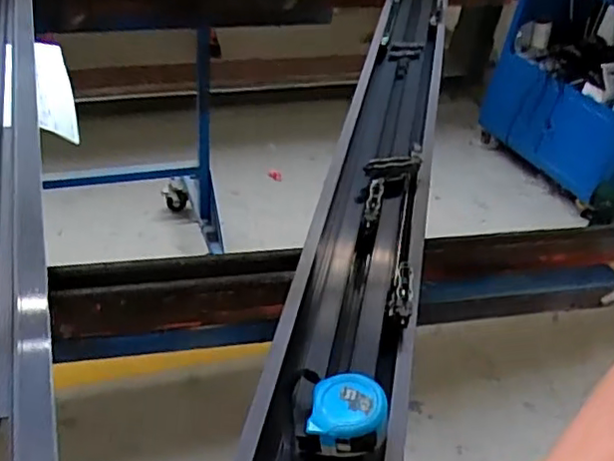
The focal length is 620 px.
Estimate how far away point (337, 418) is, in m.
0.511
